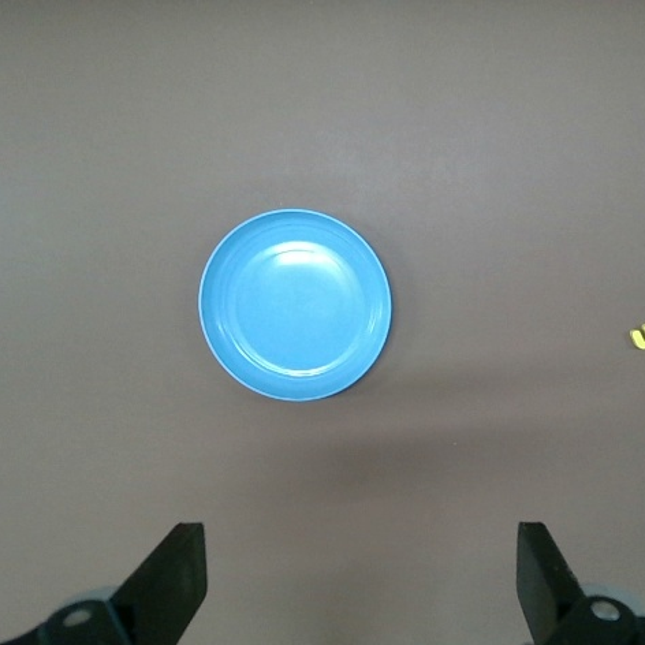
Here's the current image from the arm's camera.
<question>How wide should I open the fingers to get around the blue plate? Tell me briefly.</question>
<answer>Looks like 19.9 centimeters.</answer>
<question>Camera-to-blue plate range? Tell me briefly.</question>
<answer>The depth is 56.1 centimeters.</answer>
